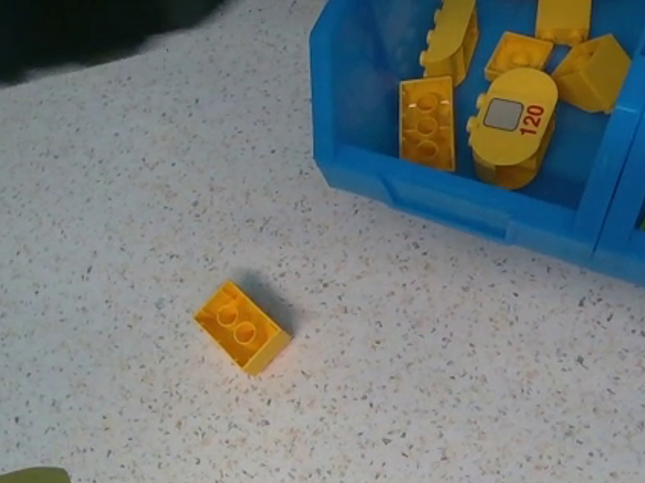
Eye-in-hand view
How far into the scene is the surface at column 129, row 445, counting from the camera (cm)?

I'd say 35.6cm.

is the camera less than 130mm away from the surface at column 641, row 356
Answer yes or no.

no

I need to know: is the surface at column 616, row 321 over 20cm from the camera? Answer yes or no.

yes

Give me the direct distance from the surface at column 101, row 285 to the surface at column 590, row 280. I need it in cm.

It comes to 30.7cm.

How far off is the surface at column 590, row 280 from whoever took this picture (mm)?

About 315mm.

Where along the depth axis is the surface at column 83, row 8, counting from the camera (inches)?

The surface at column 83, row 8 sits about 4.2in away.

